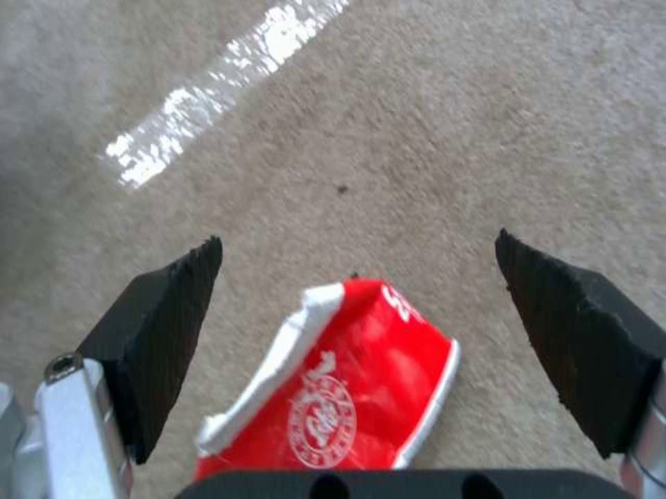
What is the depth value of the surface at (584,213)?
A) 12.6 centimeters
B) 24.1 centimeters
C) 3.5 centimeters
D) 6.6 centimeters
B
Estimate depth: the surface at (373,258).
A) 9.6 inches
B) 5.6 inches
A
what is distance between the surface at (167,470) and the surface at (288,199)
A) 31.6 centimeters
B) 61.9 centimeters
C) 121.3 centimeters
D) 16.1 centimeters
D
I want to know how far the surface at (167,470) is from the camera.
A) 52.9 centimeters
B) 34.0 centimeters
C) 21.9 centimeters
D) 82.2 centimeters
C
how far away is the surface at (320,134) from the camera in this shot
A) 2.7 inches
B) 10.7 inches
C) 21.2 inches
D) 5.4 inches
B
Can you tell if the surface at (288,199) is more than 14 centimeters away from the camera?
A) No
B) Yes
B
